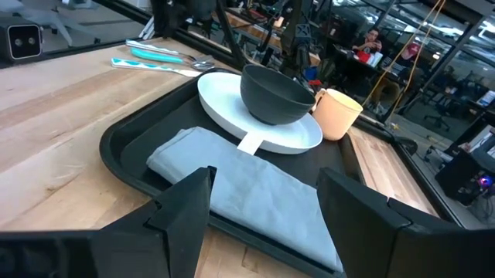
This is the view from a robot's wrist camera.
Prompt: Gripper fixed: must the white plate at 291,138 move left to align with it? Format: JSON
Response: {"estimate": true}

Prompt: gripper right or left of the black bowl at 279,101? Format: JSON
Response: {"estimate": "left"}

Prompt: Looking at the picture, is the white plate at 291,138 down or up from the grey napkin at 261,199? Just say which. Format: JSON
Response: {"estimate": "up"}

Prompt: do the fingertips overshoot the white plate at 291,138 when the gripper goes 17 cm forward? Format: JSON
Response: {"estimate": false}

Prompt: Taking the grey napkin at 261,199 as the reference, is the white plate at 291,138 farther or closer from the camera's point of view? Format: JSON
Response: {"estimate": "farther"}

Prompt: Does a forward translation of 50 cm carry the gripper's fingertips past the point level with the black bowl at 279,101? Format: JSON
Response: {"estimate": true}

